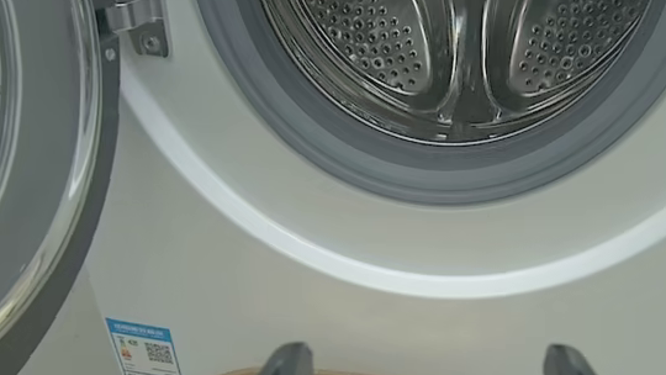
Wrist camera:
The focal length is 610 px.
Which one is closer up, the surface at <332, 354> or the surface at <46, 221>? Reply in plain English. Between the surface at <332, 354> and the surface at <46, 221>, the lens is nearest to the surface at <46, 221>.
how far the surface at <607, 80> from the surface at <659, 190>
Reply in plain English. distance from the surface at <607, 80> to the surface at <659, 190> is roughly 0.09 m
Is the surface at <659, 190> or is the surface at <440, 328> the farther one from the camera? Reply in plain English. Comparing how far the surface at <659, 190> and the surface at <440, 328> are from the camera, the farther is the surface at <440, 328>.
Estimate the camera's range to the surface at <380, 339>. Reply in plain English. From where the picture was taken, the surface at <380, 339> is about 0.52 m away.
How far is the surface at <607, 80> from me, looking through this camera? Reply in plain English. The distance between the camera and the surface at <607, 80> comes out to 0.39 m.
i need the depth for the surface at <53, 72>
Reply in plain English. Relative to the camera, the surface at <53, 72> sits at a depth of 0.34 m.
